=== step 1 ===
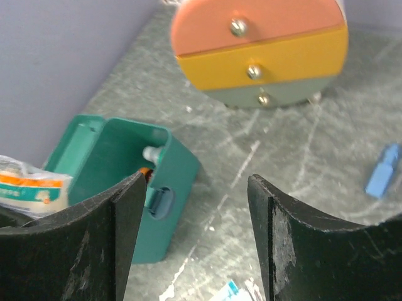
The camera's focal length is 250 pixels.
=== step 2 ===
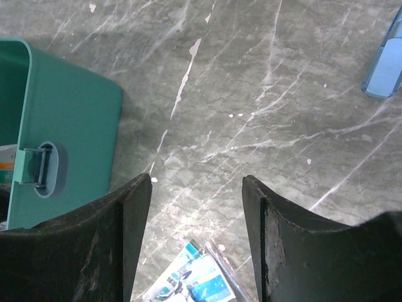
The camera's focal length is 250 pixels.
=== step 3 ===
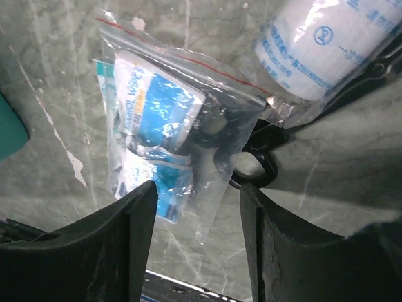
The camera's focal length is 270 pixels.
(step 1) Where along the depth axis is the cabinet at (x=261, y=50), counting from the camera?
Approx. 31.7 cm
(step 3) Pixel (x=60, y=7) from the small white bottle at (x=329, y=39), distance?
Approx. 14.5 cm
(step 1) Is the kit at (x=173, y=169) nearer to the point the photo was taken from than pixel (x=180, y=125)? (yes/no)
Yes
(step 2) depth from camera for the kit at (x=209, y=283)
Approx. 26.6 cm
